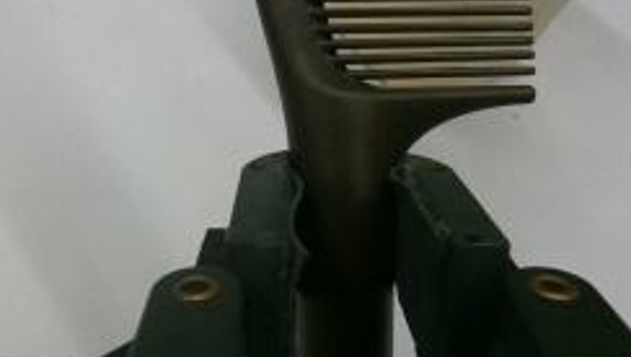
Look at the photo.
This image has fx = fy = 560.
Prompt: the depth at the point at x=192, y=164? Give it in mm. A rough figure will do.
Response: 236 mm

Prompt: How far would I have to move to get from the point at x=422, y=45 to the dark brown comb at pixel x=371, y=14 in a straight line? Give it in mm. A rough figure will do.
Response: 9 mm

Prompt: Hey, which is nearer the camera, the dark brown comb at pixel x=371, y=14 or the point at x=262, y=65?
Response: the dark brown comb at pixel x=371, y=14

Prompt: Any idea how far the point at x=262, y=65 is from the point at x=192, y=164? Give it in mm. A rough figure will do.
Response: 60 mm

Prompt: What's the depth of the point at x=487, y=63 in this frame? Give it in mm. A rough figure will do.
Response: 84 mm

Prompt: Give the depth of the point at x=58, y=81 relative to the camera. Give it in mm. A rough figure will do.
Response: 244 mm

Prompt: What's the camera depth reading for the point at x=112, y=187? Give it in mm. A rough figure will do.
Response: 227 mm

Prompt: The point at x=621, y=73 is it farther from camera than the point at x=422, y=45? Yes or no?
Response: yes

